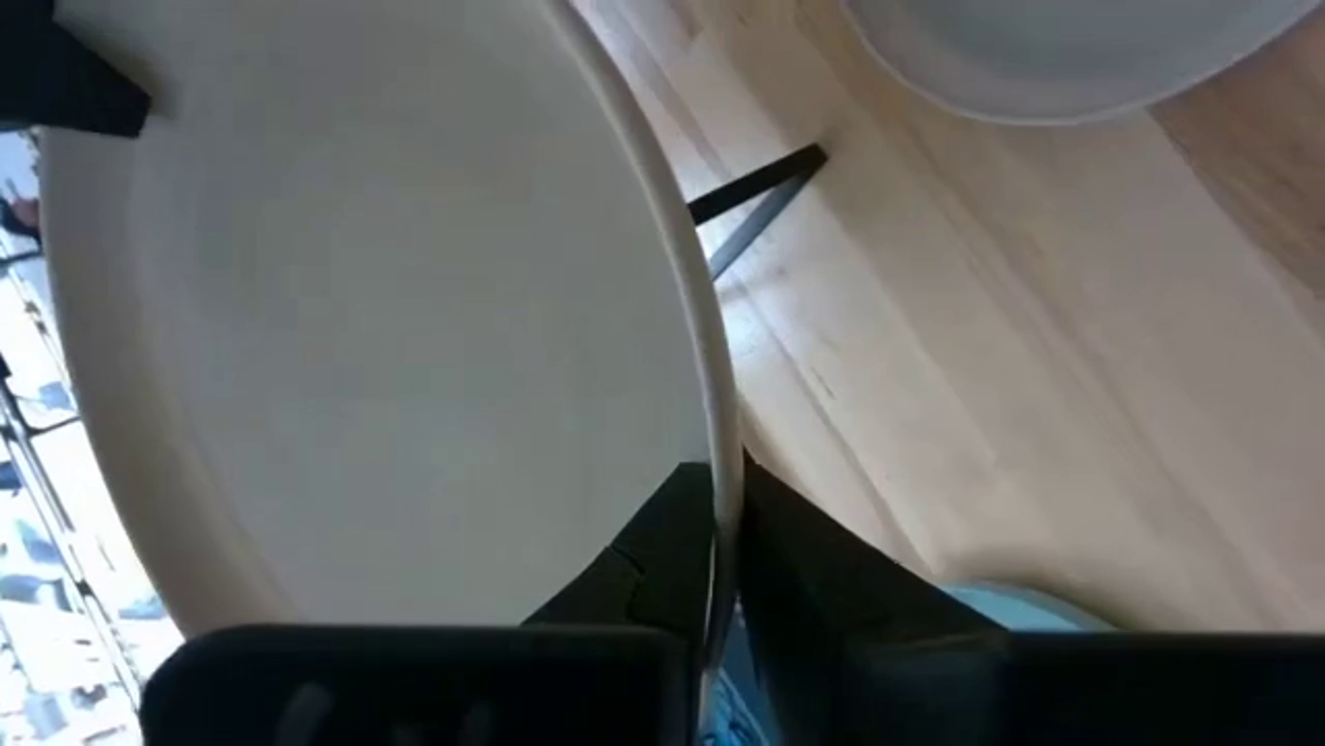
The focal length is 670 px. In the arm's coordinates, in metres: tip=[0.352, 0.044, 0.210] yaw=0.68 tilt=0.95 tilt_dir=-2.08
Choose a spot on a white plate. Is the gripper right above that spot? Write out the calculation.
White plate: pixel (1019, 61)
Going straight down, the gripper lands at: (1238, 183)
Error right in the picture: about -0.079 m
Error up in the picture: about 0.024 m
Picture right, in the arm's axes = (cos(yaw), sin(yaw)) = (cos(0.68), sin(0.68)) = (0.778, 0.629)
Picture up, in the arm's axes = (-sin(yaw), cos(yaw)) = (-0.629, 0.778)
Move = error right * picture right + error up * picture up = -0.079 * (0.778, 0.629) + 0.024 * (-0.629, 0.778) = (-0.077, -0.031) m
Target = tip + move = (0.352, 0.044) + (-0.077, -0.031) = (0.275, 0.013) m
Length of the move = sqrt((-0.077)^2 + (-0.031)^2) = 0.083 m
Lined up (within 0.02 m)? 0.083 >= 0.02, so no
